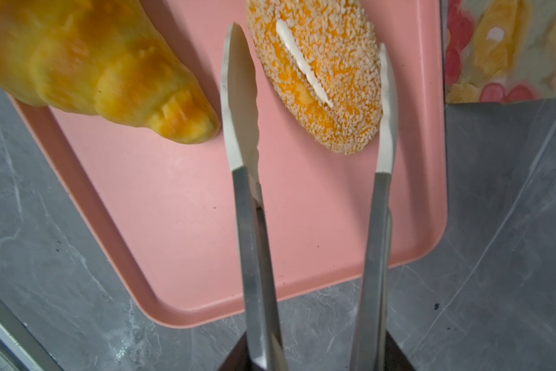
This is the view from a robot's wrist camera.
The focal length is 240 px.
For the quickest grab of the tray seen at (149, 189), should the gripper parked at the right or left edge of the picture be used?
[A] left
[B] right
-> [A]
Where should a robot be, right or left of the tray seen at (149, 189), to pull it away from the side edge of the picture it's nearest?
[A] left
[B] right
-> [B]
